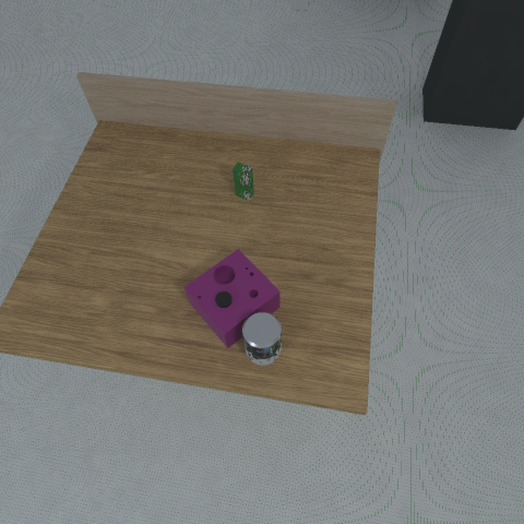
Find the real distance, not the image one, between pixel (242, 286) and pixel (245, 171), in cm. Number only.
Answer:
29.9
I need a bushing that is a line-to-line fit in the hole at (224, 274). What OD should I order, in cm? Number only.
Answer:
4.7
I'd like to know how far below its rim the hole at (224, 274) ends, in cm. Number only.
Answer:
2.3
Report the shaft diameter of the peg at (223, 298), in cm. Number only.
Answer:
3.4
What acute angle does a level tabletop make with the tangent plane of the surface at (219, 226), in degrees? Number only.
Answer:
0
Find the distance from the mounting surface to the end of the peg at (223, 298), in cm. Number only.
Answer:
0.8
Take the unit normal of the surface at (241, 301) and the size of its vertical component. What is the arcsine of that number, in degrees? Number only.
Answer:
90
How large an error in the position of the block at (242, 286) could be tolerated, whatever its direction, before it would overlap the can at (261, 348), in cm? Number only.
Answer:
1.1
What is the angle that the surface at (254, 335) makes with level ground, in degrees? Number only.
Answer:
1
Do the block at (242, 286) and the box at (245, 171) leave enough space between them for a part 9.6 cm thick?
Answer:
yes
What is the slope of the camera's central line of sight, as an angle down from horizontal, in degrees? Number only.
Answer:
59
